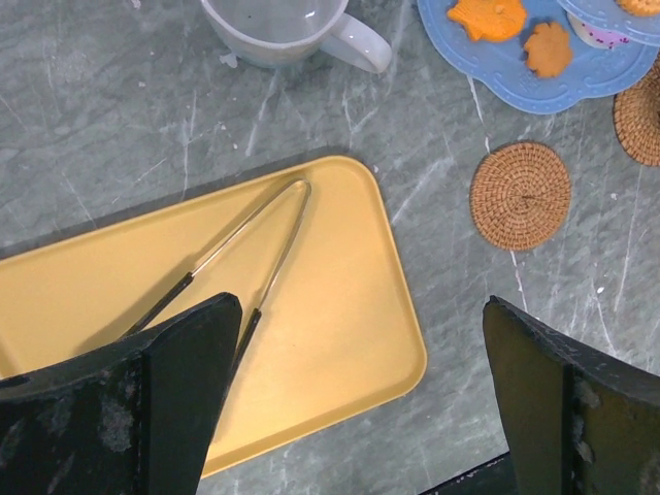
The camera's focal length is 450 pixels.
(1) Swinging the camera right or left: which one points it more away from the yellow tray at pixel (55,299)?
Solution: right
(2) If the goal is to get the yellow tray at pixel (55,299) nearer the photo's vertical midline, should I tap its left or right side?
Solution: left
